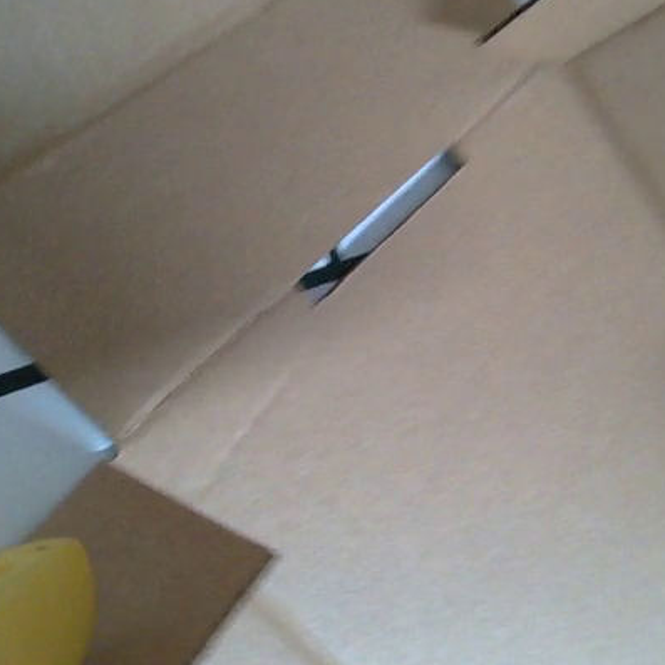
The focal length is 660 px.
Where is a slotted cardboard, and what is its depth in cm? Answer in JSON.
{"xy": [639, 300], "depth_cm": 20.8}
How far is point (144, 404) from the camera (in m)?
0.133
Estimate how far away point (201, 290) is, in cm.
14.1
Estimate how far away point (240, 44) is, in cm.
15.0
